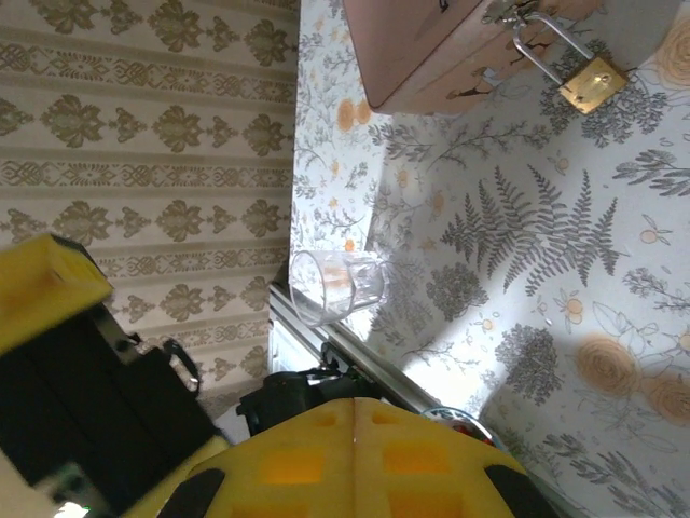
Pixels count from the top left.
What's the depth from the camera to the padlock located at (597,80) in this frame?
About 25.0 cm.

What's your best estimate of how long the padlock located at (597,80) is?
around 7.3 cm

